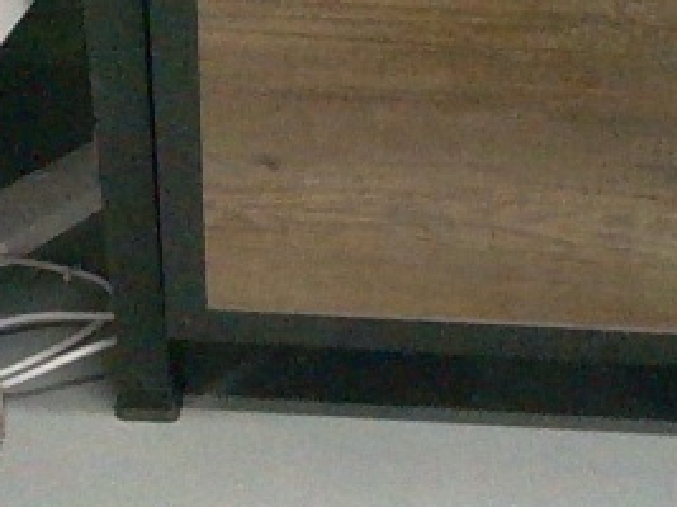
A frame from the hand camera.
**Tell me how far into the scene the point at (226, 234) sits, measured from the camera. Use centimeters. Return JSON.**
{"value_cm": 69.0}

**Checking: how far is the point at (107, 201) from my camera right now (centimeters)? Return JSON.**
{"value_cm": 68.7}

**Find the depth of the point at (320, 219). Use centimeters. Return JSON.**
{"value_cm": 67.6}

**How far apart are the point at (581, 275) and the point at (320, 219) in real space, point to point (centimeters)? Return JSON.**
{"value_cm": 18.1}

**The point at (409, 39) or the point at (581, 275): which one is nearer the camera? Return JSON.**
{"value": "point at (409, 39)"}

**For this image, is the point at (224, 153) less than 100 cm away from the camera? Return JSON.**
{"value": true}

